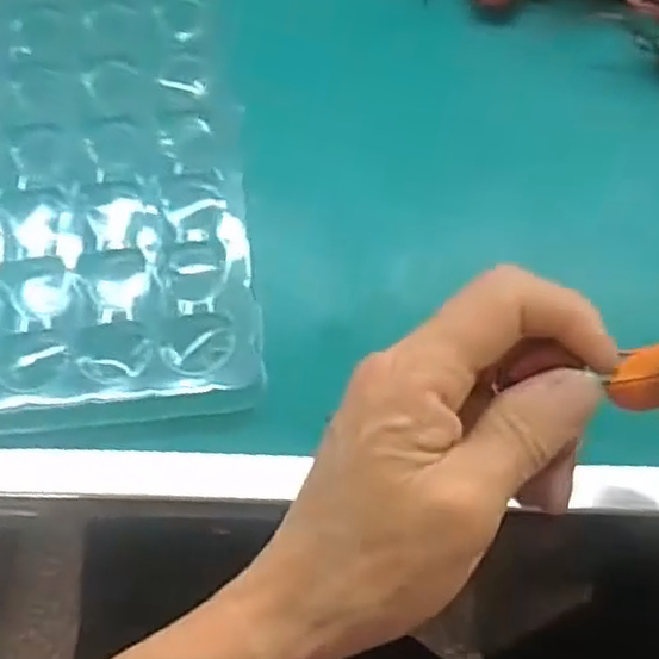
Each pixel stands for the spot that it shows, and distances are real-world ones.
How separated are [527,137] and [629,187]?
54mm

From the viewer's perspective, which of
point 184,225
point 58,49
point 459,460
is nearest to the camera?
point 459,460

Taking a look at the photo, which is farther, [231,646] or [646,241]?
[646,241]

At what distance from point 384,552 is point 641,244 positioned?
0.756ft

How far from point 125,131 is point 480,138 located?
16.9 cm

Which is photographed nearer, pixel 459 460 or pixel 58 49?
pixel 459 460

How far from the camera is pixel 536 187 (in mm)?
398

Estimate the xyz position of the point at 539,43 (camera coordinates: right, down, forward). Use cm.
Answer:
(10.1, -13.7, 40.7)

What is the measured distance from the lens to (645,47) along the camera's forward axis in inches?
15.65

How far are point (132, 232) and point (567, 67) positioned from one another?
8.68 inches

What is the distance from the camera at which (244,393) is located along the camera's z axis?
0.35 metres

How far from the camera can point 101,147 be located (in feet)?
1.25

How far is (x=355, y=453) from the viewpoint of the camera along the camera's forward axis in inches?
8.69

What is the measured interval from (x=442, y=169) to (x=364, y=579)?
24.5cm

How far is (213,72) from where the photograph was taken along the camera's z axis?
0.40 meters

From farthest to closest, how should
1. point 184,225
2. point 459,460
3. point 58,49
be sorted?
point 58,49, point 184,225, point 459,460

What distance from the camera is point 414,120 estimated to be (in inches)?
16.15

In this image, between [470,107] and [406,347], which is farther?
[470,107]

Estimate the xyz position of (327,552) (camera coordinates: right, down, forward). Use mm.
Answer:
(-1, 62, 222)

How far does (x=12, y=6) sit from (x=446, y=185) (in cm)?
22.8

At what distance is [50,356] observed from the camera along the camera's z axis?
34.8 centimetres

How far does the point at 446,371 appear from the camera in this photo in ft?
0.73

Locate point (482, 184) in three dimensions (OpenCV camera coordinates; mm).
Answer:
(74, -70, 405)
